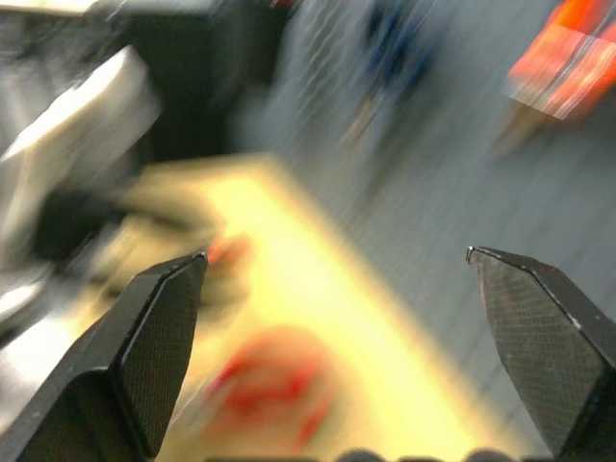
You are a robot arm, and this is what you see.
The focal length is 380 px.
The estimated depth of the point at [335, 234] from the camera is 47.3 centimeters.
The straight-line distance between the point at [596, 236] and the point at [409, 46] is 18.8 centimeters.
Relative to the camera, the point at [546, 48] sits at a depth of 21.8 centimeters.
In this photo, of the point at [559, 344] and the point at [409, 46], the one closer to the camera is the point at [559, 344].
The distance from the camera to the point at [581, 233] is 22.6 centimeters.
The straight-line distance between the point at [559, 344] and the point at [446, 79] is 26.3 centimeters.
